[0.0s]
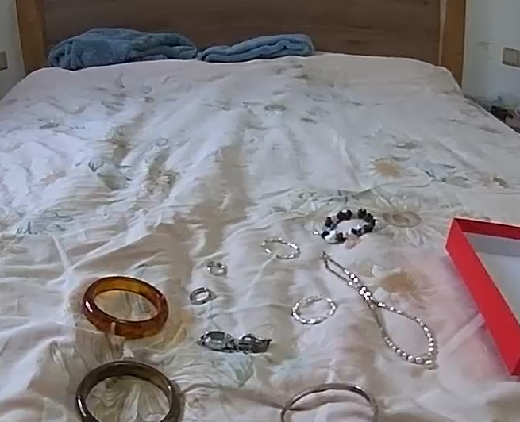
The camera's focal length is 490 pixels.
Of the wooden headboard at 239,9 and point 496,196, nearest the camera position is point 496,196.
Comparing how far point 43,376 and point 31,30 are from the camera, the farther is point 31,30.
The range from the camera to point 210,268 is fifty centimetres.
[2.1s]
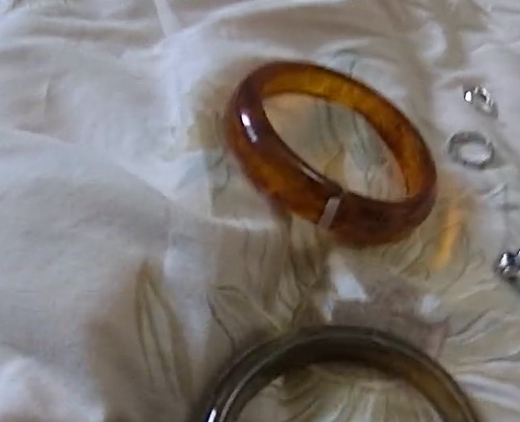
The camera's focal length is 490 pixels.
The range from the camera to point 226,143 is fourteen centimetres.
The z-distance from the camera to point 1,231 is twelve centimetres.
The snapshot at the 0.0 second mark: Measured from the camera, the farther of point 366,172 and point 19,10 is point 19,10.
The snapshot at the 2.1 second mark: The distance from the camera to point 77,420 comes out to eight centimetres.
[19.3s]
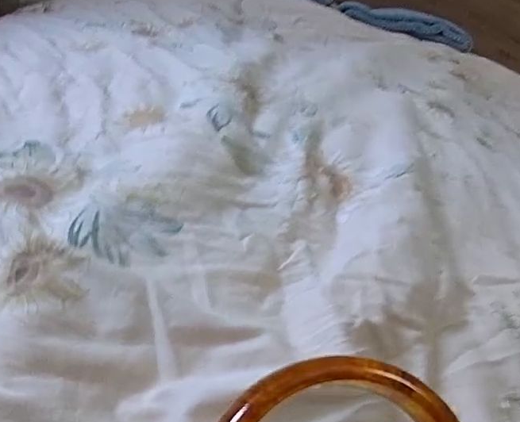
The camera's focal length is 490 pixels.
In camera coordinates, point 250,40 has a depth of ninety-five centimetres.
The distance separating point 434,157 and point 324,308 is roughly thirty-nine centimetres.
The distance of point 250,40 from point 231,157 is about fifty-nine centimetres.
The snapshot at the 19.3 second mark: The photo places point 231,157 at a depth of forty-four centimetres.
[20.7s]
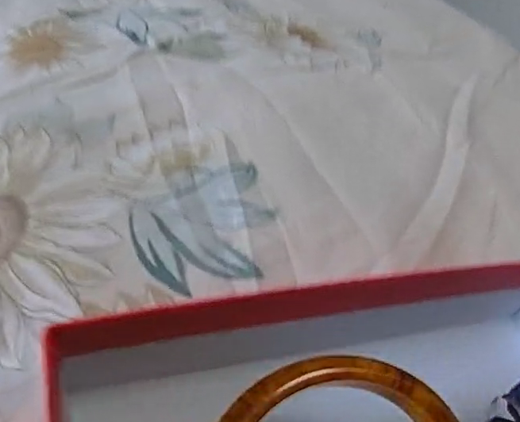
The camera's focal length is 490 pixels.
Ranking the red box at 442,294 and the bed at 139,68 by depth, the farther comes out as the bed.
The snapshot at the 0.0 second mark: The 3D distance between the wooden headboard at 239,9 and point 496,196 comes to one hundred forty-nine centimetres.
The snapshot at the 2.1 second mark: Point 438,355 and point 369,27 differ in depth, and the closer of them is point 438,355.
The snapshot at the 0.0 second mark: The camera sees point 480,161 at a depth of eighty-nine centimetres.
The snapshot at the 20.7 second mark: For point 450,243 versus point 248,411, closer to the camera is point 248,411.
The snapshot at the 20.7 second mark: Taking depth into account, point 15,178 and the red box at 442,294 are nineteen centimetres apart.
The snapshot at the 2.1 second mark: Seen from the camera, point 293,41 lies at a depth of twenty-one centimetres.
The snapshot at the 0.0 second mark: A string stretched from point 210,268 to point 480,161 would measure sixty-four centimetres.
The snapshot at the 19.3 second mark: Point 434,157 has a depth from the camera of fifty-nine centimetres.
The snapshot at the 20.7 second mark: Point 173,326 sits thirteen centimetres from the camera.
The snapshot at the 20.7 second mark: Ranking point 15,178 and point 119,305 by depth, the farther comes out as point 15,178.
